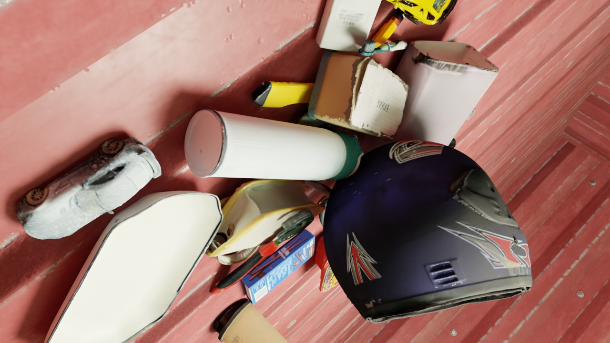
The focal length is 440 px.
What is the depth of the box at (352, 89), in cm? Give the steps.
Edge pixels: (314, 82), (404, 107)
Physical size across the view: about 11.9 cm
Size in pixels = sqrt((404 - 314)^2 + (107 - 82)^2) = 93 px
Distance = focal length * physical size / size in pixels = 440 * 11.9 / 93 = 56.3 cm
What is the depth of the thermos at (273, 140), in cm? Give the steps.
Edge pixels: (184, 141), (361, 148)
Physical size across the view: about 20.2 cm
Size in pixels = sqrt((361 - 184)^2 + (148 - 141)^2) = 177 px
Distance = focal length * physical size / size in pixels = 440 * 20.2 / 177 = 50.2 cm
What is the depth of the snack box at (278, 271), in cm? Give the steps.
Edge pixels: (245, 293), (314, 236)
Physical size across the view: about 17.0 cm
Size in pixels = sqrt((314 - 245)^2 + (293 - 236)^2) = 89 px
Distance = focal length * physical size / size in pixels = 440 * 17.0 / 89 = 84.0 cm
